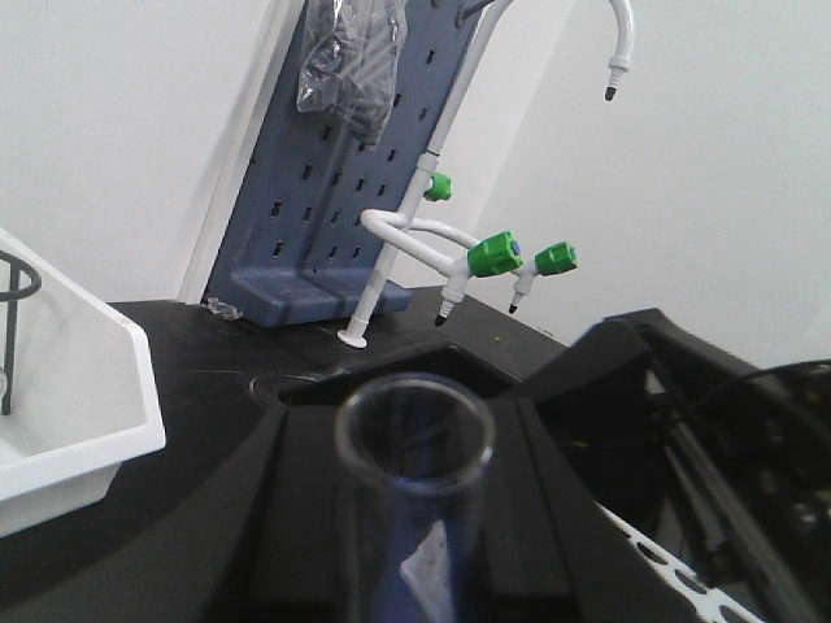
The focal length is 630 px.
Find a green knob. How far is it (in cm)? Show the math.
Position in the image: (495, 256)
Opposite edges: (469, 266), (518, 246)
Size in pixels = sqrt((518 - 469)**2 + (266 - 246)**2) = 53 px
Physical size ~ 5.6 cm
Distance from the camera = focal length * physical size / size in pixels = 630 * 5.6 / 53 = 66.6 cm
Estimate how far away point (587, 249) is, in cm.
140.5
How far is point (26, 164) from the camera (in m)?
0.557
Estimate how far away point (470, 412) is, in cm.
9.6
